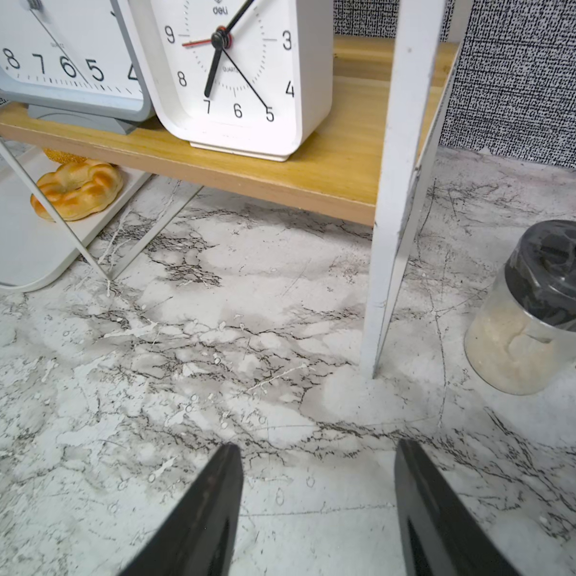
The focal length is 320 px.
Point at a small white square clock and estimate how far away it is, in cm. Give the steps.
Location: (234, 61)
Edge pixels: (145, 80), (331, 80)
Size in pixels = 331 - 145 = 186 px
True size: about 9.2 cm
Distance = focal length * true size / size in pixels = 320 * 9.2 / 186 = 15.8 cm
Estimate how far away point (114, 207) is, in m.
0.404
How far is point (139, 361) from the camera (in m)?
0.287
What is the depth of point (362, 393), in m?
0.258
